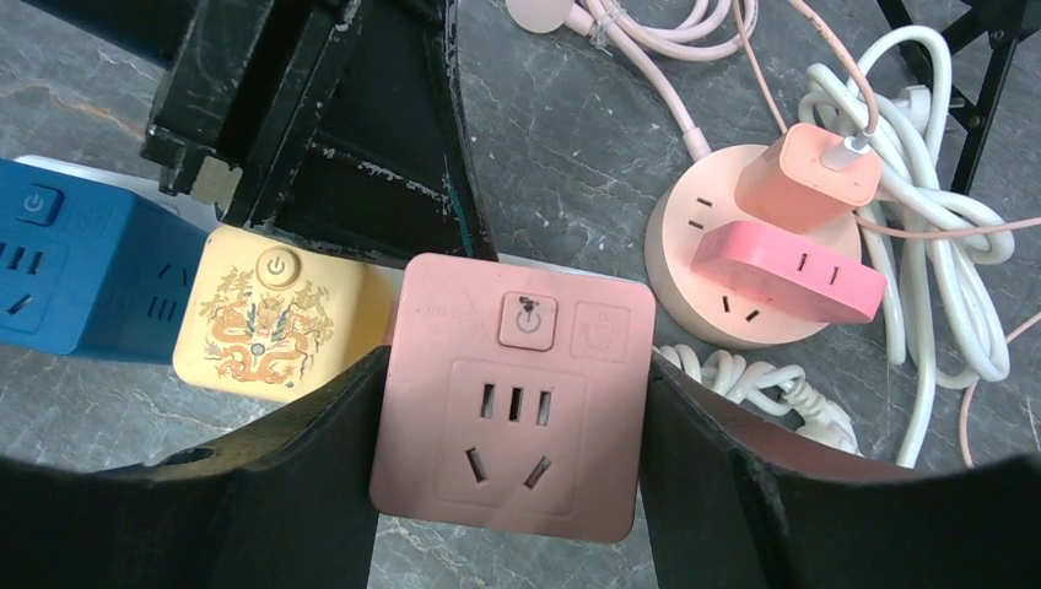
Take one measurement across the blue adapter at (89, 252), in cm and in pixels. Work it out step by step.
Actual size ~ 5.7 cm
Edge pixels: (65, 353), (106, 185)
Size in pixels = sqrt((106 - 65)**2 + (353 - 185)**2) = 173 px
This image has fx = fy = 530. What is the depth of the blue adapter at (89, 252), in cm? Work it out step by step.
Distance = focal length * actual size / size in pixels = 530 * 5.7 / 173 = 17.5 cm
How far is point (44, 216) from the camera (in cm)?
17.2
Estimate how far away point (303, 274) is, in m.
0.177
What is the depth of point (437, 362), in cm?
11.8
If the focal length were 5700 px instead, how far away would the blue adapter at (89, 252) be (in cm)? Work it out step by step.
Distance = focal length * actual size / size in pixels = 5700 * 5.7 / 173 = 187.8 cm
